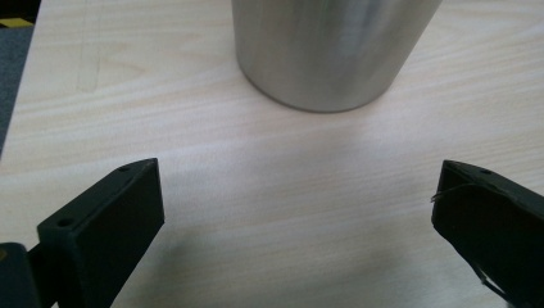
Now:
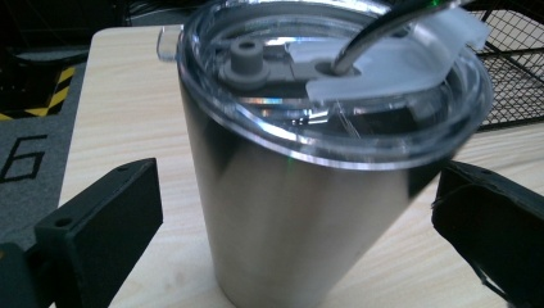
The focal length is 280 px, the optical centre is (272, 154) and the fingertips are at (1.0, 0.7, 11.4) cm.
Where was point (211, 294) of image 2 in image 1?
[233, 83]
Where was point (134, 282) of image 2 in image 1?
[135, 68]
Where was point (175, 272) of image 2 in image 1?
[187, 61]
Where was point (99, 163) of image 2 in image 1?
out of view
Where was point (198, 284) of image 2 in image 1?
[216, 73]
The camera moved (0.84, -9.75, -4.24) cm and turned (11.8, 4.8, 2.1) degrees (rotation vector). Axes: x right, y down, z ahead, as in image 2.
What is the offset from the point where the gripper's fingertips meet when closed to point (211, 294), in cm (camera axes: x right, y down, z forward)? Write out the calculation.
Match in image 1: (233, 83)
Lens distortion: small
Corrected for the turn = (233, 83) rotated by (-11.8, -4.8, -2.1) degrees = (209, 143)
Shift in y = 143 − 294 = -151 px
Pixels from centre = 143 − 154 = -11 px
Depth = (focal length × move down − pixels from centre × move ahead) ÷ shift = (280 × (-9.75) − (-11) × (-4.24)) ÷ (-151) = (-2730 − 46.64) ÷ (-151) = -2776.64 ÷ (-151) = 18.4 cm
Right of the camera = (x − centre x) × depth ÷ focal length = (211 − 272) × 18.4 ÷ 280 = -4.0 cm
Down from the camera = (y − centre y) × depth ÷ focal length = (294 − 154) × 18.4 ÷ 280 = 9.2 cm
Offset = (right, down, depth) − fingertips = (-4.0, 9.2, 18.4) − (1.0, 0.7, 11.4) = (-5.0, 8.5, 7.0) cm
Between the fingers? no
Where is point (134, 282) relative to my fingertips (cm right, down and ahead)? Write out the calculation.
Match in image 1: (135, 68)
Lens distortion: small
Corrected for the turn = (135, 68) rotated by (-11.8, -4.8, -2.1) degrees = (109, 131)
Shift in y = 131 − 282 = -151 px
Pixels from centre = 131 − 154 = -23 px
Depth = (focal length × move down − pixels from centre × move ahead) ÷ shift = (280 × (-9.75) − (-23) × (-4.24)) ÷ (-151) = (-2730 − 97.52) ÷ (-151) = -2827.52 ÷ (-151) = 18.7 cm
Right of the camera ≈ -9.3 cm
Down from the camera ≈ 8.7 cm
Offset = (right, down, depth) − fingertips = (-9.3, 8.7, 18.7) − (1.0, 0.7, 11.4) = (-10.3, 8.0, 7.3) cm
Between the fingers? no
